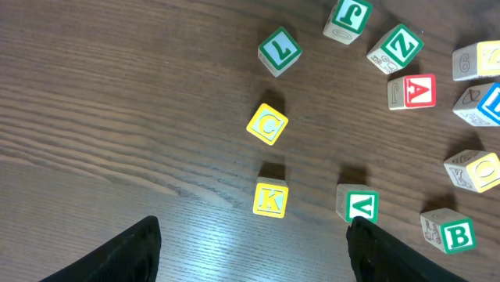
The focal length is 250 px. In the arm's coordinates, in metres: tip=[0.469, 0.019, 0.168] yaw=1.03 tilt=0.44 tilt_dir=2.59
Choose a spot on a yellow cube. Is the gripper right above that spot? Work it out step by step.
Yellow cube: at (266, 125)
Going straight down, the gripper lands at: (250, 170)
Gap right in the image ≈ 0.015 m
Gap up in the image ≈ 0.045 m
Image right, in the arm's axes = (cos(yaw), sin(yaw)) = (cos(1.03), sin(1.03)) = (0.515, 0.857)
Image up, in the arm's axes = (-sin(yaw), cos(yaw)) = (-0.857, 0.515)
Move = gap right × image right + gap up × image up = 0.015 × (0.515, 0.857) + 0.045 × (-0.857, 0.515) = (-0.031, 0.036) m
Target = tip + move = (0.469, 0.019) + (-0.031, 0.036) = (0.438, 0.055) m
Distance to move = √((-0.031)² + 0.036²) = 0.048 m
Lined up (within 0.02 m)? 0.048 ≥ 0.02, so no
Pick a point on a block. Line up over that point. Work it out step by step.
Block: at (398, 47)
Going straight down, the gripper lands at: (250, 170)
Gap right in the image ≈ 0.134 m
Gap up in the image ≈ 0.118 m
Image right, in the arm's axes = (cos(yaw), sin(yaw)) = (cos(1.03), sin(1.03)) = (0.515, 0.857)
Image up, in the arm's axes = (-sin(yaw), cos(yaw)) = (-0.857, 0.515)
Move = gap right × image right + gap up × image up = 0.134 × (0.515, 0.857) + 0.118 × (-0.857, 0.515) = (-0.032, 0.176) m
Target = tip + move = (0.469, 0.019) + (-0.032, 0.176) = (0.437, 0.195) m
Distance to move = √((-0.032)² + 0.176²) = 0.179 m
Already lined up (within 0.02 m)? 0.179 ≥ 0.02, so no
